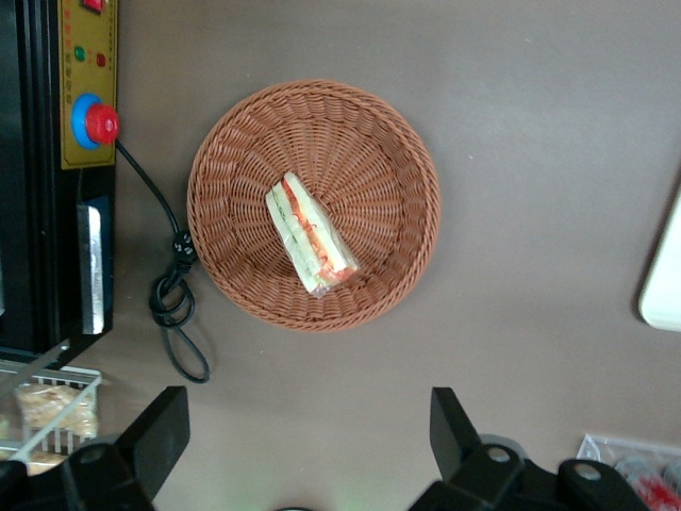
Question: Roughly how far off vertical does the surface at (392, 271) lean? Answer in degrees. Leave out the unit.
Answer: 28

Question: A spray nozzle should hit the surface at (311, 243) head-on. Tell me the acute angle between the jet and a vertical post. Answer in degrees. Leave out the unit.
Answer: 44

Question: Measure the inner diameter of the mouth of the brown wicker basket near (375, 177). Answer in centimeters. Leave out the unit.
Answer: 27

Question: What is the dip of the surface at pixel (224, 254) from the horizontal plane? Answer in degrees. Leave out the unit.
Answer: 59

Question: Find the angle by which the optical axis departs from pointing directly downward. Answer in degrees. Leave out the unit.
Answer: 16

